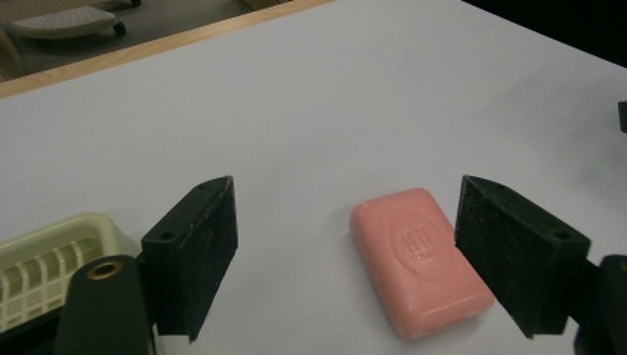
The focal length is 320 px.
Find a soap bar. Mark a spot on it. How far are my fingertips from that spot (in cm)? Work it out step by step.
Where the fingertips would meet: at (341, 199), depth ≈ 11.4 cm
Soap bar: at (420, 261), depth ≈ 16.6 cm
Forward = object depth - fingertip depth = 16.6 - 11.4 = 5.2 cm
Right of the fingertips ≈ 4.6 cm
Down from the fingertips ≈ 3.6 cm
Straight-line distance = √(forward² + right² + down²) = √(5.2² + 4.6² + 3.6²) = 7.8 cm
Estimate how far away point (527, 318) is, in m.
0.072
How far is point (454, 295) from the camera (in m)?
0.157
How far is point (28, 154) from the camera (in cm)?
25.1
